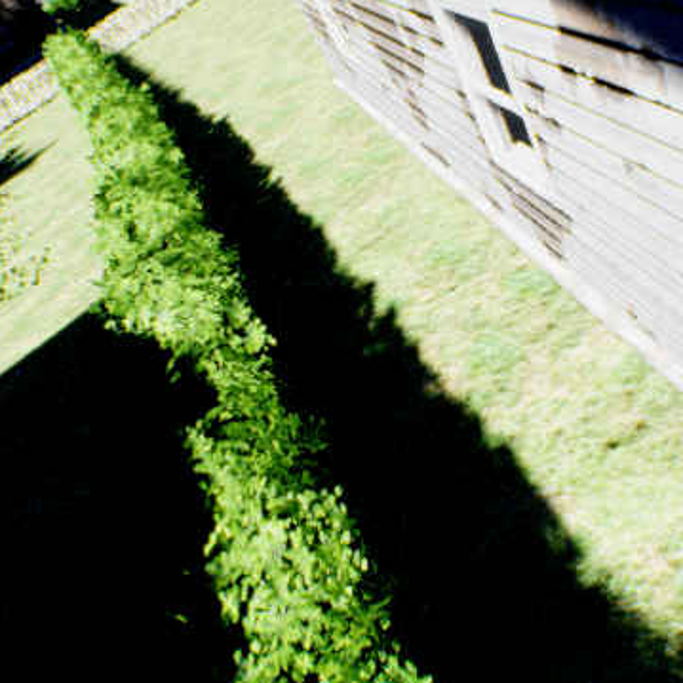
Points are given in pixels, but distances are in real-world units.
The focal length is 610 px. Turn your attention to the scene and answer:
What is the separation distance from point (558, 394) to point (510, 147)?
219 cm

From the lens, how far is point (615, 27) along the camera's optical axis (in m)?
2.41

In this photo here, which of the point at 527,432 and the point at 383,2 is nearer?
the point at 527,432

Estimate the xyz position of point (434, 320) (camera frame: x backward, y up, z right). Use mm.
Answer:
(-5930, 224, 937)

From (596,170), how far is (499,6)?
43.6 inches

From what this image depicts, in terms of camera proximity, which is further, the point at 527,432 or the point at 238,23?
the point at 238,23

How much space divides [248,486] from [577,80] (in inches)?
107

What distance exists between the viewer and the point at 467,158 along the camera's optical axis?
6036 millimetres

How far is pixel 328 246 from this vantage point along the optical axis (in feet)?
25.6

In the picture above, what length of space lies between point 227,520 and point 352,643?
854 mm

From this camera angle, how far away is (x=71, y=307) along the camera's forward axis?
1050 centimetres

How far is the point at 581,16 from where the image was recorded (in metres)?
2.59

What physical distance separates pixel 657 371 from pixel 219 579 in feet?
10.9

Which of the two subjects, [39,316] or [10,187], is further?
[10,187]

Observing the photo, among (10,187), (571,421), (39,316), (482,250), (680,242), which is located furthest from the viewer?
(10,187)

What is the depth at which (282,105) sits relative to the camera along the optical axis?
12169 mm

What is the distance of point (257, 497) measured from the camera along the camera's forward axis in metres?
3.28

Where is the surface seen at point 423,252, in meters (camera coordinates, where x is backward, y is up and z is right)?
(-6.72, 1.02, 0.94)

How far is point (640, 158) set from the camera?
2892 mm

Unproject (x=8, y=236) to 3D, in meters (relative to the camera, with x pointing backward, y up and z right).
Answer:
(-15.15, 2.58, -7.88)

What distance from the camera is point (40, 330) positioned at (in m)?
10.5

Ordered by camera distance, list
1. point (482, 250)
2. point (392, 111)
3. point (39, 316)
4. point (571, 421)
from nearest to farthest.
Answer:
point (571, 421), point (482, 250), point (392, 111), point (39, 316)

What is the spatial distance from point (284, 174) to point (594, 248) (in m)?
6.64
